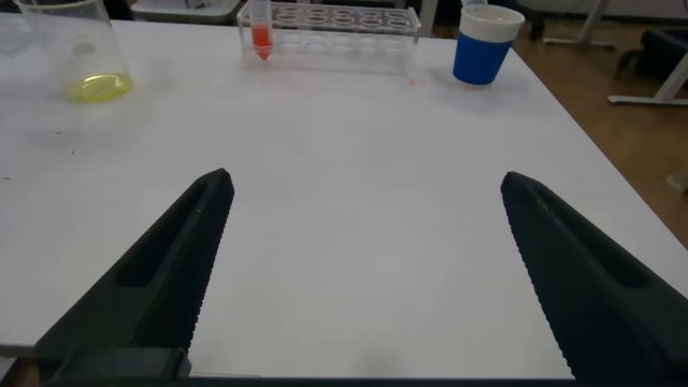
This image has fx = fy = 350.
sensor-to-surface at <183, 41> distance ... 55.7 centimeters
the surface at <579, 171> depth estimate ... 36.5 centimeters
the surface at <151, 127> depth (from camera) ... 38.6 centimeters
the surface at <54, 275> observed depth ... 24.9 centimeters
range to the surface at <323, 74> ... 49.6 centimeters
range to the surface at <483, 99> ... 46.6 centimeters
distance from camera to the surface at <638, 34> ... 294.6 centimeters
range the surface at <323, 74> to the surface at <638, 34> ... 374.3 centimeters
